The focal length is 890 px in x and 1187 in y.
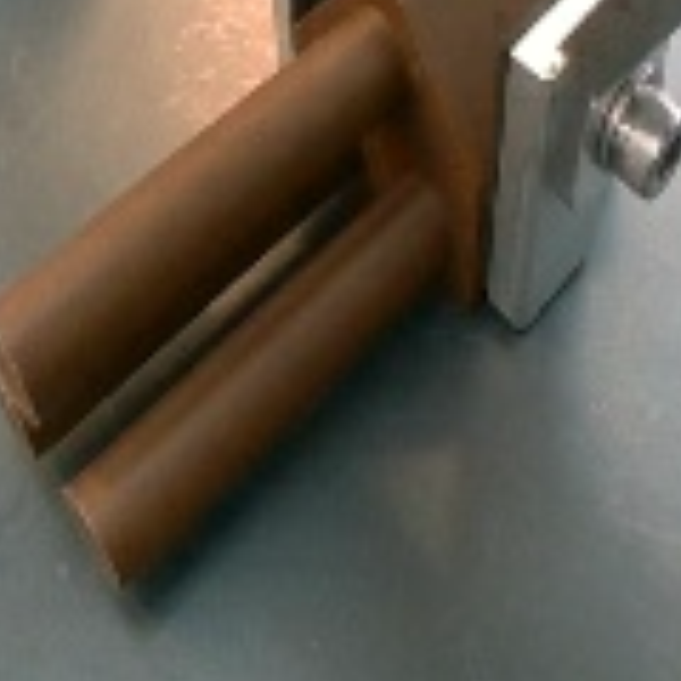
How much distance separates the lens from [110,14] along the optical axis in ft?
0.59

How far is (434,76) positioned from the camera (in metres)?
0.12

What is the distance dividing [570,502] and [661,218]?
46 mm

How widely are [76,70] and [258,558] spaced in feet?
0.29

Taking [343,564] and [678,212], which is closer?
[343,564]

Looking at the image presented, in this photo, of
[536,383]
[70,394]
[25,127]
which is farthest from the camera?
[25,127]

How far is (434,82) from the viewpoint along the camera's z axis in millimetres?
125

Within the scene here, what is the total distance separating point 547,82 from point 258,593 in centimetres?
6.2

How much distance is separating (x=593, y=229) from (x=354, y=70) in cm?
4.6

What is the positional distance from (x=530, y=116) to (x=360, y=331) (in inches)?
1.31

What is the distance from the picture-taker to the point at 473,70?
128 mm

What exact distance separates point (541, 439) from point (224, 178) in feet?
0.17

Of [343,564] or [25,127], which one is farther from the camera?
[25,127]

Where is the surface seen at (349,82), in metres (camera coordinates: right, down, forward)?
(0.001, -0.027, 0.125)

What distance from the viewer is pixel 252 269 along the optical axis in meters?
0.14

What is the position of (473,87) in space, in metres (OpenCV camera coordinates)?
(0.020, -0.028, 0.128)

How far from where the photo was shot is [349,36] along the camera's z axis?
128 mm

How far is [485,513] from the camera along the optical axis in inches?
4.84

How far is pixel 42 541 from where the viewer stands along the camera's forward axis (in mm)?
124

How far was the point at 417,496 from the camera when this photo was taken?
124mm

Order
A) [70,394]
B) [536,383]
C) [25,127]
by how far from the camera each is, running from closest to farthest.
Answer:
[70,394]
[536,383]
[25,127]

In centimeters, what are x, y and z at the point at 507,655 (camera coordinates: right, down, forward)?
(2.2, 3.0, 11.3)

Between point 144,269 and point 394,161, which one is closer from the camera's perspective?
point 144,269
